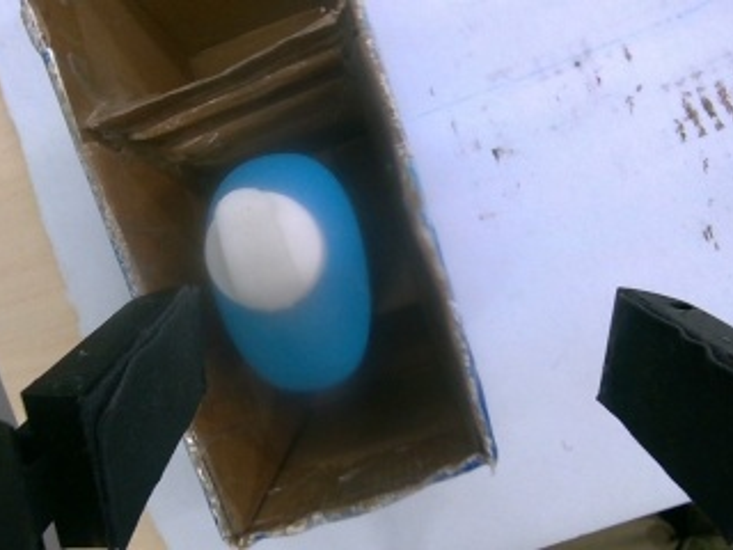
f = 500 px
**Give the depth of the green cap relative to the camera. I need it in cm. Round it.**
not in view

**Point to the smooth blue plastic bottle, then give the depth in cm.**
(310, 285), 14 cm

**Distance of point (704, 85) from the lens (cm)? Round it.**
32

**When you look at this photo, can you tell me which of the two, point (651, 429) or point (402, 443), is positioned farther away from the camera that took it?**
point (402, 443)

